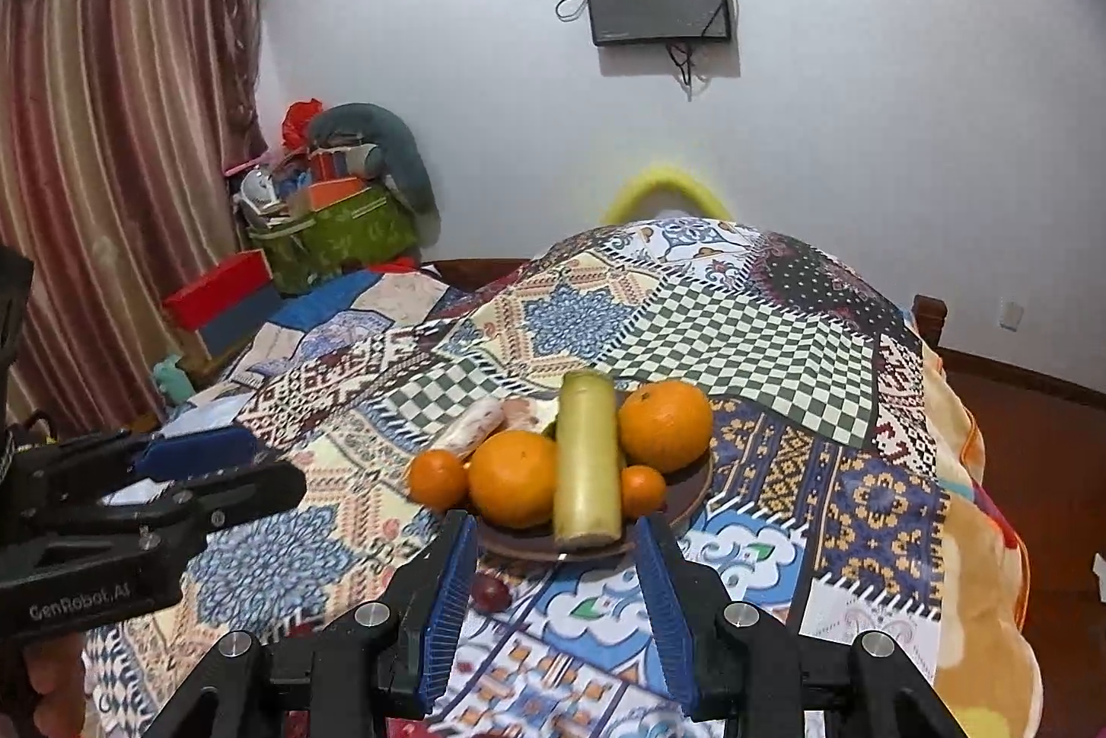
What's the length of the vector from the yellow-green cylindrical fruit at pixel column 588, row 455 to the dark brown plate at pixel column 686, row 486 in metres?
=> Around 0.081 meters.
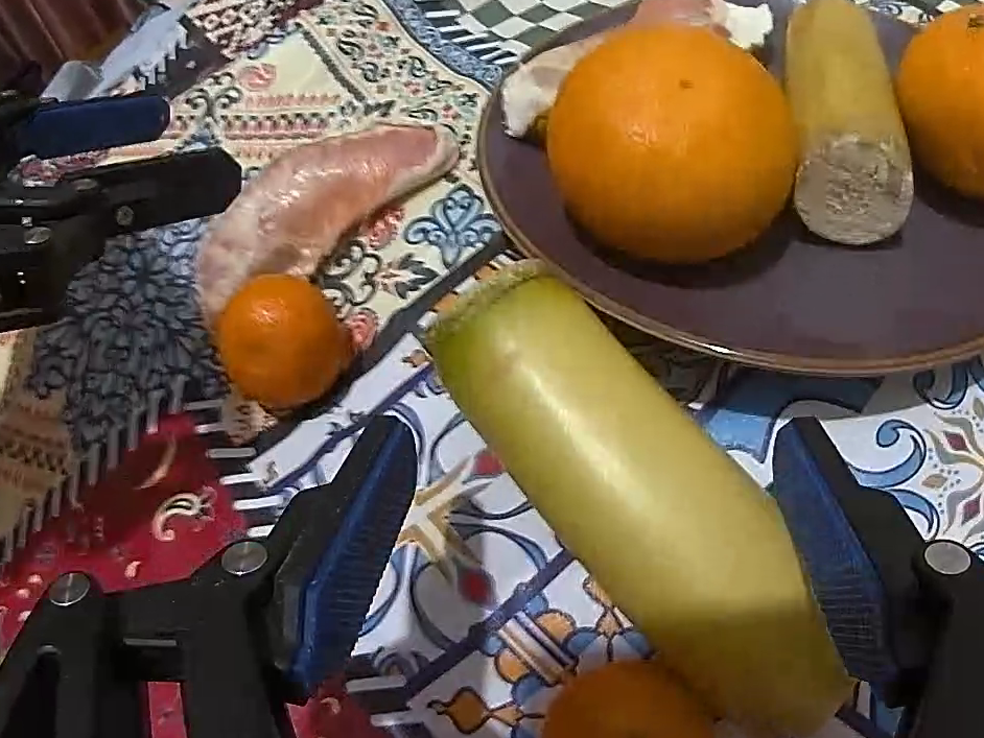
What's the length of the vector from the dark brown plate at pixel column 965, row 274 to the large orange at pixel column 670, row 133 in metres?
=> Around 0.089 meters.
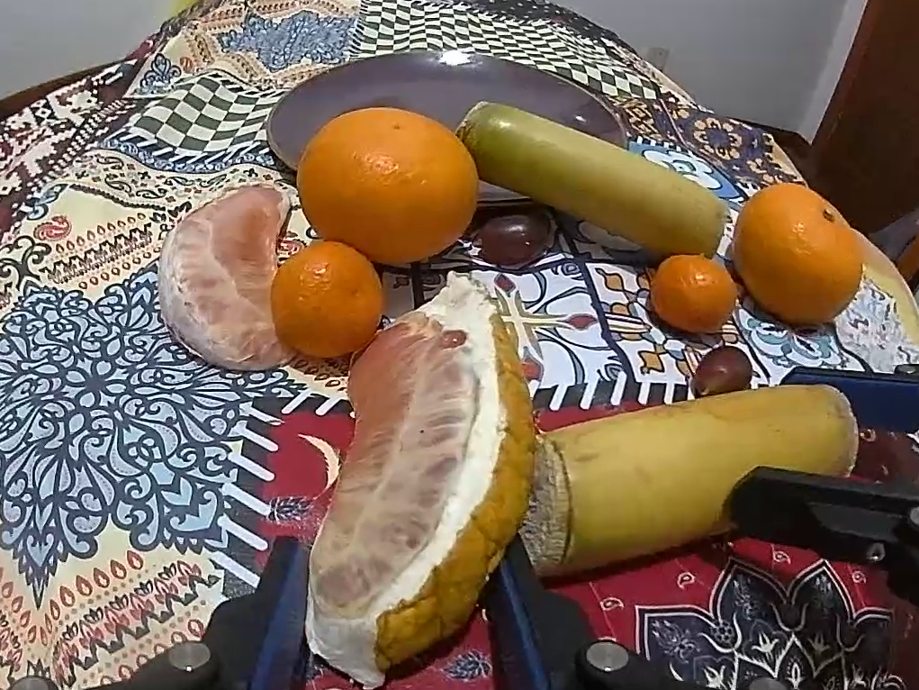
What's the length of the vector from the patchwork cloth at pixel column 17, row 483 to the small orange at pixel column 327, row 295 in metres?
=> Around 0.108 meters.
